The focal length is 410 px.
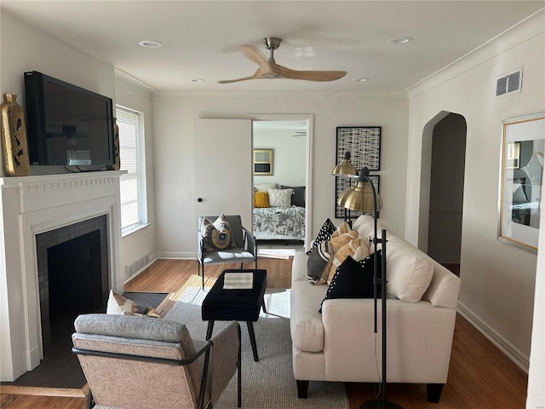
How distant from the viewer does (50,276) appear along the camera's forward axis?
3.76 meters

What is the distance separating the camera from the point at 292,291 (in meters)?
3.36

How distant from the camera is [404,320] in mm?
2420

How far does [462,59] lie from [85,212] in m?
3.73

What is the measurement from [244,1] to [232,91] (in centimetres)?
335

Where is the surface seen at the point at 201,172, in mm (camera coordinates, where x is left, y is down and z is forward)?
(1032, -464, 5914)

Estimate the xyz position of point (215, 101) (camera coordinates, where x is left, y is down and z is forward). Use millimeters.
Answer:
(829, -1480, 5875)

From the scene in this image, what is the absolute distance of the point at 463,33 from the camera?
3066mm

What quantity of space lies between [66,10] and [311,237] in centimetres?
427

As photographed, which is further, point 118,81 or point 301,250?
point 301,250

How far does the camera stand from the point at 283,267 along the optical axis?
564 centimetres

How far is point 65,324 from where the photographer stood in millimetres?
3607

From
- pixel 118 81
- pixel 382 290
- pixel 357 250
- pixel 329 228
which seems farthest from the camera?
pixel 118 81

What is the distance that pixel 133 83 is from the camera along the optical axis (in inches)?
201

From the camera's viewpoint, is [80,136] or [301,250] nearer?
[80,136]

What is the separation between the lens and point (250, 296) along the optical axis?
3104mm

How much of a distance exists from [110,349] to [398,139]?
5030 mm

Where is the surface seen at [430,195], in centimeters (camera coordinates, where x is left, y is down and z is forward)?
(-228, -13, 588)

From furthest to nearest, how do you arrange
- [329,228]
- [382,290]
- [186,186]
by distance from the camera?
[186,186] → [329,228] → [382,290]

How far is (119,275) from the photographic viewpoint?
4305 mm

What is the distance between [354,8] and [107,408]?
2.92 m

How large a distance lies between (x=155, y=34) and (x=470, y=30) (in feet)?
7.67
